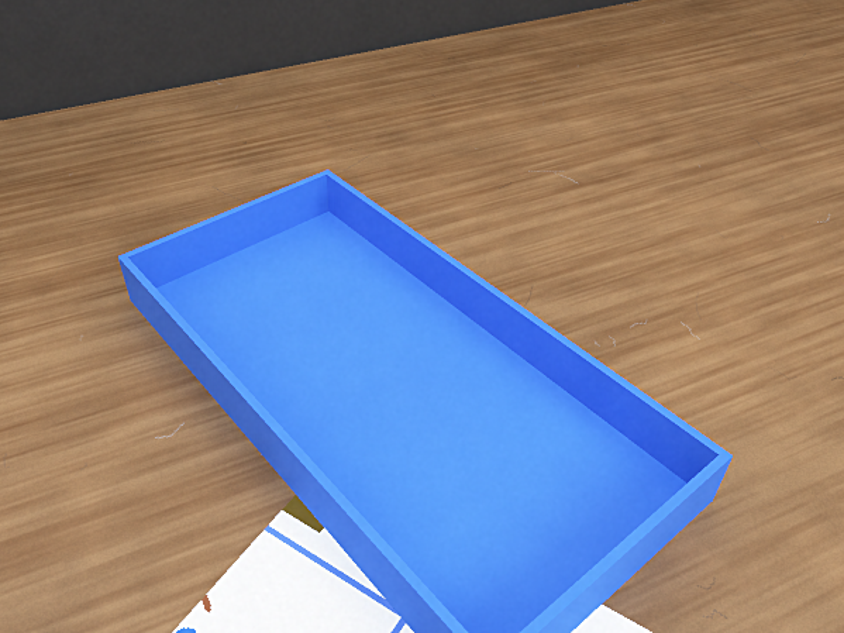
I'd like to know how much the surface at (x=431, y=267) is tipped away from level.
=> 90°
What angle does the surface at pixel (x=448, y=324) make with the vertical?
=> 90°
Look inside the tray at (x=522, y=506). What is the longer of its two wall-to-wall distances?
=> 0.240m
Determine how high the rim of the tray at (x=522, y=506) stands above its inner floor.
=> 0.024m
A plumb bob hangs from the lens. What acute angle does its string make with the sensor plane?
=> 42°
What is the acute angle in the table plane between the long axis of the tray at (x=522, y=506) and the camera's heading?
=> 42°
